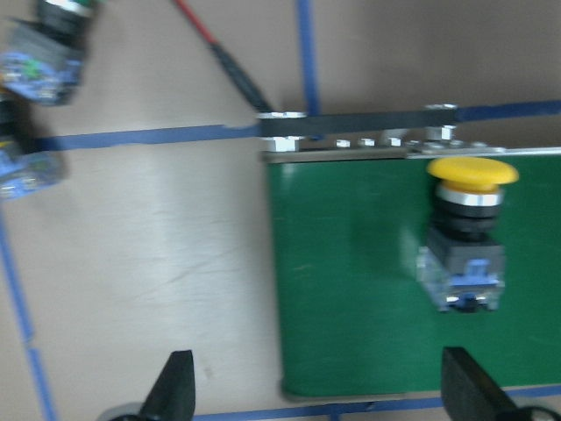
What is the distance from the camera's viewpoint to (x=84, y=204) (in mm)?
296

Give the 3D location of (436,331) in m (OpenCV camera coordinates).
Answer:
(0.095, 0.074, 0.251)

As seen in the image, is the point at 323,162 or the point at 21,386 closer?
the point at 323,162

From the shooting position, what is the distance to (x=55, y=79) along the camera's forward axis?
9.86 inches

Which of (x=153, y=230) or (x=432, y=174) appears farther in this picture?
(x=153, y=230)

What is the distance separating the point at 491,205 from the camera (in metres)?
0.208

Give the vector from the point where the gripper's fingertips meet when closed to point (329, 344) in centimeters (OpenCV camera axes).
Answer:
(1.6, 2.4, 8.9)

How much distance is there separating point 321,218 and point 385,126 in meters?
0.065

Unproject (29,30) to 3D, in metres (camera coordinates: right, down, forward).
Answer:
(-0.152, -0.109, 0.243)

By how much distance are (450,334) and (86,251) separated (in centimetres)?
26.1

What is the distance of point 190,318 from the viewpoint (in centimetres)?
32.2

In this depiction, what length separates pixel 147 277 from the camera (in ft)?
1.023

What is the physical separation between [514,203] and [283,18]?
18.5 centimetres

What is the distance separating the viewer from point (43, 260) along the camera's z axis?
1.003 ft

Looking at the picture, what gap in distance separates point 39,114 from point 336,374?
0.869 feet

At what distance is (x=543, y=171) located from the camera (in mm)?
230

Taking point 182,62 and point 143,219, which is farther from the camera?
point 143,219

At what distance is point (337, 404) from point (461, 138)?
0.782ft

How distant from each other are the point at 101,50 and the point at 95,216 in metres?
0.116

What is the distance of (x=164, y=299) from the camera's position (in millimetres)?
317

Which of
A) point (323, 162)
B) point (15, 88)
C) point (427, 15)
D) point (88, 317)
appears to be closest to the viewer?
point (323, 162)

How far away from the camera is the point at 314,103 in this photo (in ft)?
0.931

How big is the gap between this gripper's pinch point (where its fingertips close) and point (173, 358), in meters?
0.055

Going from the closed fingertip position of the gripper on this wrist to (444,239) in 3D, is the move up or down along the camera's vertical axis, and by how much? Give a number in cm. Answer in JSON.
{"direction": "up", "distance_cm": 4.3}

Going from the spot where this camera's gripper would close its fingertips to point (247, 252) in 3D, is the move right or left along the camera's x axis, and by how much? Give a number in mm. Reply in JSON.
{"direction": "left", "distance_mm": 39}

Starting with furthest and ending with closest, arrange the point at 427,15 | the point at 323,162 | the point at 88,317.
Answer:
the point at 88,317
the point at 427,15
the point at 323,162

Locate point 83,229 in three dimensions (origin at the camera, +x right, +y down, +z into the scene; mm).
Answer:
(-147, 13, 301)
